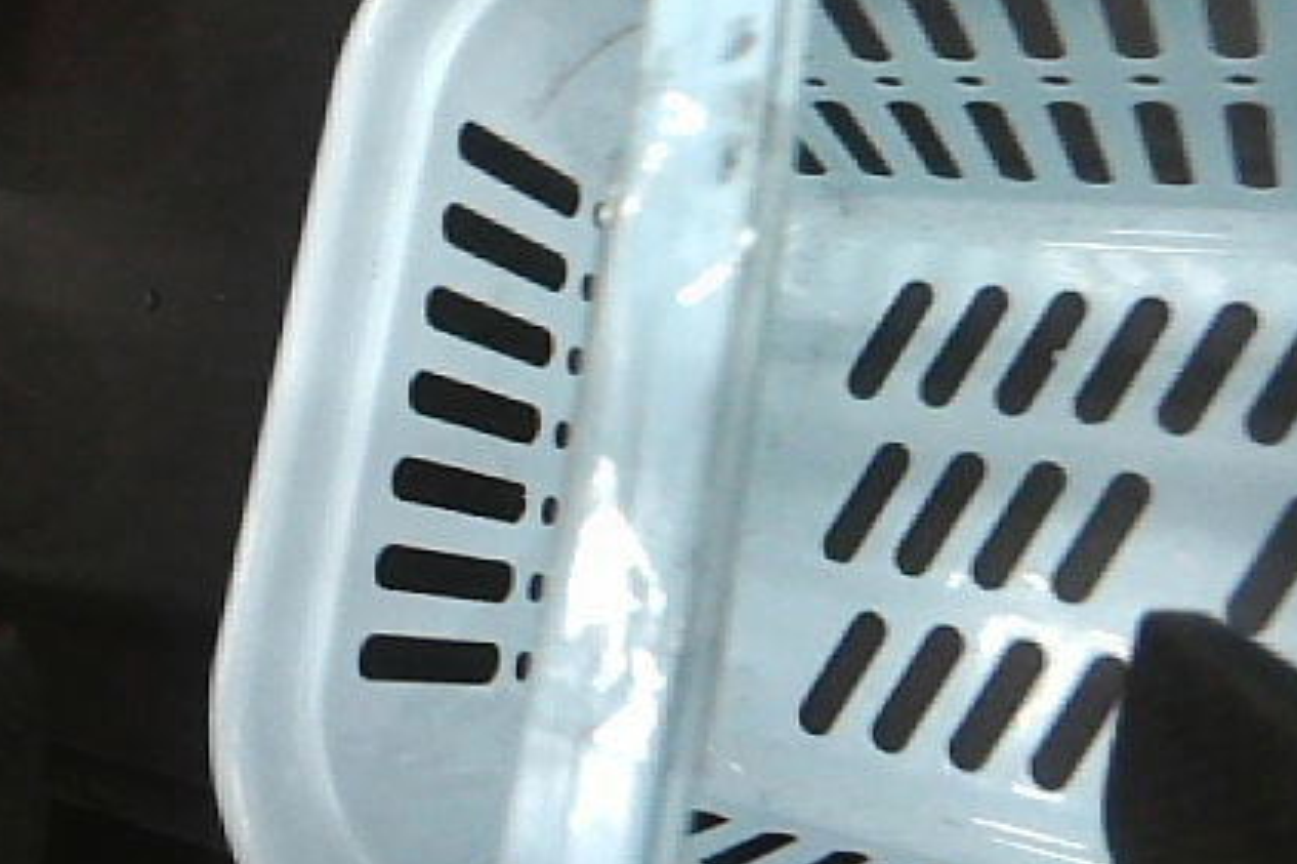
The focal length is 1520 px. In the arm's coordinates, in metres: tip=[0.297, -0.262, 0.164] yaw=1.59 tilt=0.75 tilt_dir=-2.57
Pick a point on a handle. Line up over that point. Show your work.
Handle: pixel (683, 284)
Going straight down, the gripper lands at: (586, 719)
Error right in the picture ~ 0.010 m
Error up in the picture ~ 0.035 m
Picture right, in the arm's axes = (cos(yaw), sin(yaw)) = (cos(1.59), sin(1.59)) = (-0.019, 1.000)
Picture up, in the arm's axes = (-sin(yaw), cos(yaw)) = (-1.000, -0.019)
Move = error right * picture right + error up * picture up = 0.010 * (-0.019, 1.000) + 0.035 * (-1.000, -0.019) = (-0.035, 0.009) m
Goal = tip + move = (0.297, -0.262) + (-0.035, 0.009) = (0.262, -0.253) m
Distance to move = sqrt((-0.035)**2 + 0.009**2) = 0.036 m
Lined up before moving (within 0.02 m)? 0.036 >= 0.02, so no
